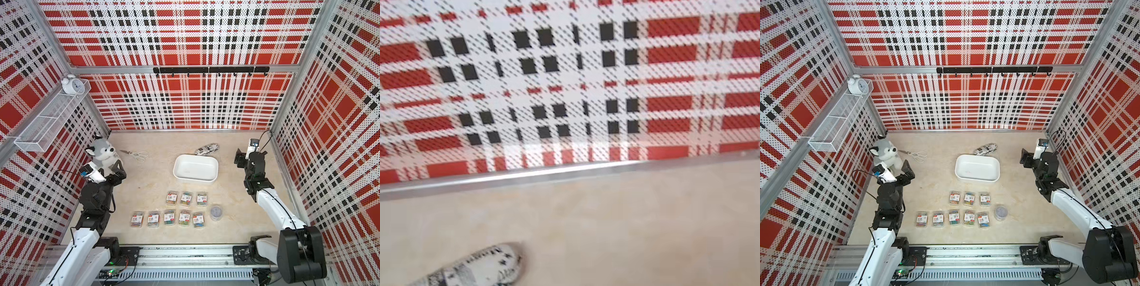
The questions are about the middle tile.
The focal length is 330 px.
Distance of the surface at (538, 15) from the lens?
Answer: Somewhere near 44.4cm.
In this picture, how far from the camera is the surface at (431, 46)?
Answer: It's about 47.4cm away.
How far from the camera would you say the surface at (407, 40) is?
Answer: It's 47.0cm away.
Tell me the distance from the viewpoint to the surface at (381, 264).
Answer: Somewhere near 43.0cm.
